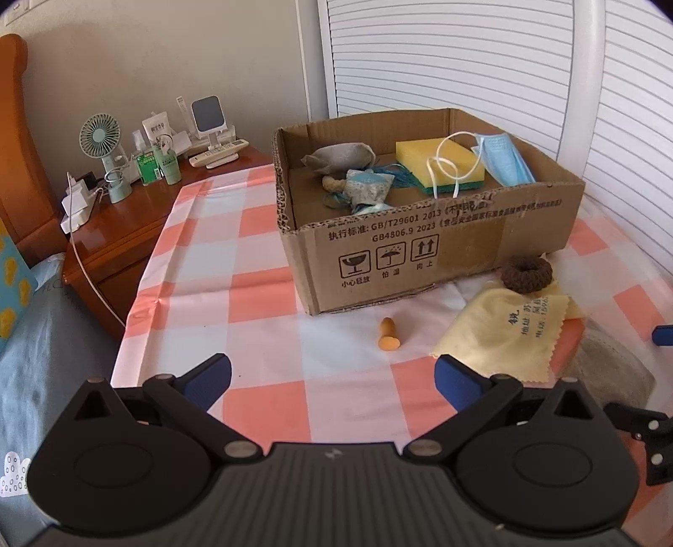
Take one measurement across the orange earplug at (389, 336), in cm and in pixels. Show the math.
Physical size ~ 2.3 cm
Opposite edges: (389, 317), (389, 351)
Apparent size = 351 - 317 = 34 px
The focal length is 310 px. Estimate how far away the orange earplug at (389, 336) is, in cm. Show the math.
Depth = focal length * physical size / apparent size = 310 * 2.3 / 34 = 21.0 cm
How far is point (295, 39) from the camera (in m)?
0.74
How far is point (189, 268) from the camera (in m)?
0.28
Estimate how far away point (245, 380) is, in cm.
19.5
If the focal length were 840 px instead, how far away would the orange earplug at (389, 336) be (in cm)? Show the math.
Depth = focal length * physical size / apparent size = 840 * 2.3 / 34 = 56.8 cm
